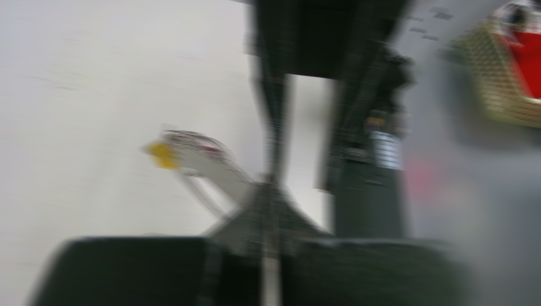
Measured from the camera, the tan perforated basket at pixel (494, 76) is 21.9 inches away.
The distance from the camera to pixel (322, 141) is 18.2 inches.
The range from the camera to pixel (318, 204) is 16.2 inches.
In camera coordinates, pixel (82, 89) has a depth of 16.6 inches.
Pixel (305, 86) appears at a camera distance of 20.0 inches.
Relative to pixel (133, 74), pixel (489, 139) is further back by 3.7 inches.
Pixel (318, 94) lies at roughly 20.0 inches from the camera.
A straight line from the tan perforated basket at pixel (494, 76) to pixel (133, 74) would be 27.1 inches long.
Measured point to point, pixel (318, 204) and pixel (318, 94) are 8.2 inches apart.
